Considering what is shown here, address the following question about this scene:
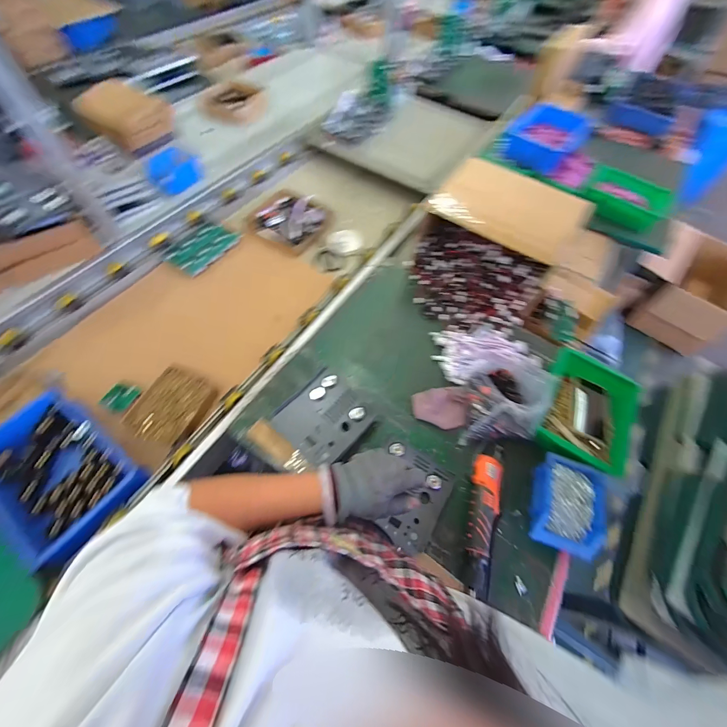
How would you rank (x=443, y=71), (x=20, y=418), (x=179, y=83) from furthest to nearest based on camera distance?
(x=443, y=71) > (x=179, y=83) > (x=20, y=418)

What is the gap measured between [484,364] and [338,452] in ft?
1.26

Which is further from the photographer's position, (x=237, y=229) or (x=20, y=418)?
(x=237, y=229)

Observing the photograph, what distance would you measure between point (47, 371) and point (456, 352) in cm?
101.3

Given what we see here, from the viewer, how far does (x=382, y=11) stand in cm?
163.4

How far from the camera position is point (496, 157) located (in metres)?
1.12

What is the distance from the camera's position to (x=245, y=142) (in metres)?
1.40

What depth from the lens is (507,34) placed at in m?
1.72

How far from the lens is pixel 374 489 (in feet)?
1.19

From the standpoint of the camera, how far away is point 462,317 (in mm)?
849

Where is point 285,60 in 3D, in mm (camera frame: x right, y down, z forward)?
(-430, -1662, 1730)

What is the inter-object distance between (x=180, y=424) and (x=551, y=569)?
815mm

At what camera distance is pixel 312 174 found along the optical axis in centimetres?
118.2

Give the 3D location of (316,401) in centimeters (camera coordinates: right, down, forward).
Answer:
(-10.1, 8.1, 68.1)

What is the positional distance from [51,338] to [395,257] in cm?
95.3

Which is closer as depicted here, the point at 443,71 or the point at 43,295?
the point at 43,295

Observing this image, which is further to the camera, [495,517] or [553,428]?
[553,428]

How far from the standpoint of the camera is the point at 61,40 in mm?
1486

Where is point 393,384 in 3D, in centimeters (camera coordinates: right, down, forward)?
(7.9, 5.6, 82.5)

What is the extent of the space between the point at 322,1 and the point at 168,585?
250.9cm

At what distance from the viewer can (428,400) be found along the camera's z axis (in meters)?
0.70

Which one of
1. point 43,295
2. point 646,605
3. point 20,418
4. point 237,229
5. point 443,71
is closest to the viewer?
point 646,605

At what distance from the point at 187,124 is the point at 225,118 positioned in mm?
164
